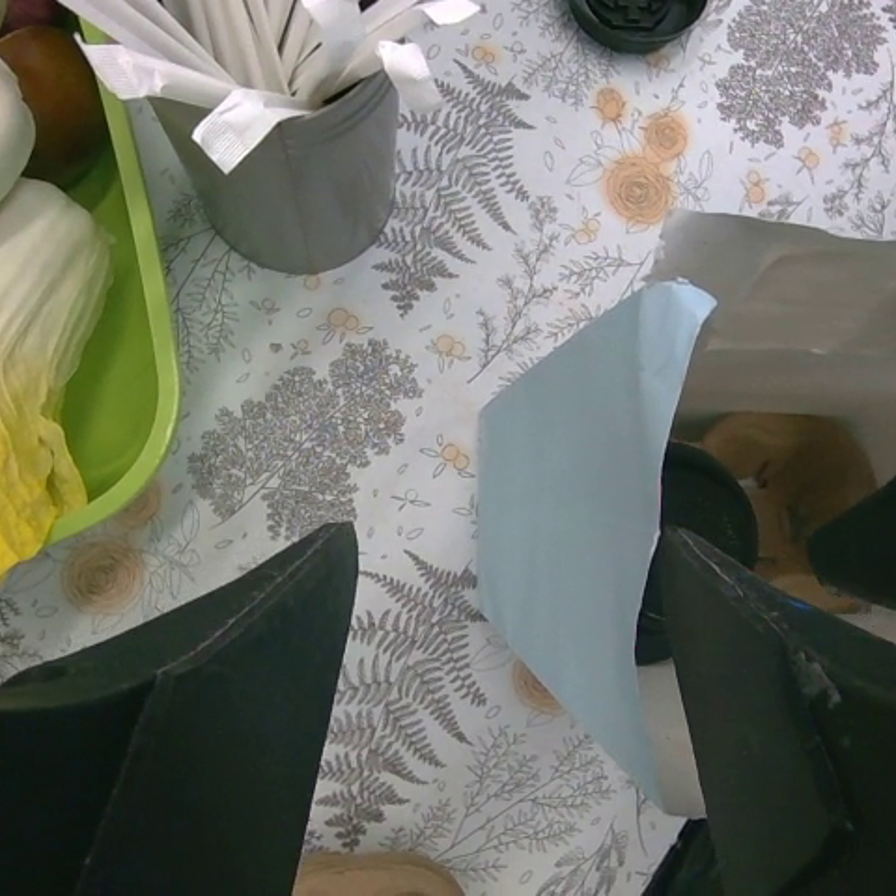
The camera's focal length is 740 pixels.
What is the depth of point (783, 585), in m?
0.373
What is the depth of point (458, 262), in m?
0.416
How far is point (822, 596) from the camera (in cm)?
35.7
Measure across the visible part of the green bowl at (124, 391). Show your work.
True span ~ 15.8 cm
Edges: (110, 514), (134, 143)
Span in the image = sqrt((134 - 110)**2 + (514 - 143)**2) = 372 px
